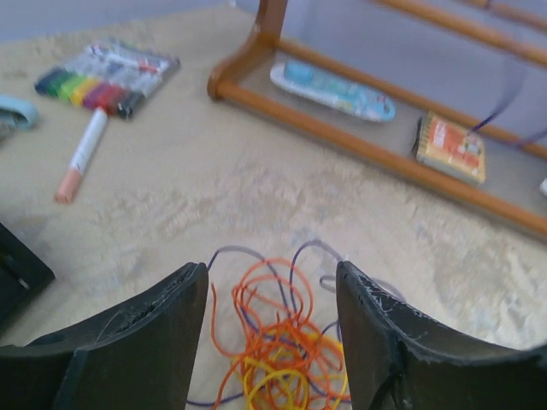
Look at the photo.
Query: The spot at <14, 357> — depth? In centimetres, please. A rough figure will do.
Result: about 4 centimetres
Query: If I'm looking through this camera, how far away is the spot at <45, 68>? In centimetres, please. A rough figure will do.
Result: about 42 centimetres
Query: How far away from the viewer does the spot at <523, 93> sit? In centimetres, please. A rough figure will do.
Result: about 48 centimetres
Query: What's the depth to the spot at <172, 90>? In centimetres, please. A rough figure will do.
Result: about 44 centimetres
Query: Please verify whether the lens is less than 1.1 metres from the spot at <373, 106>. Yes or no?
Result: yes
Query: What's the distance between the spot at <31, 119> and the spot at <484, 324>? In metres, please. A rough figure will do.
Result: about 0.44 metres
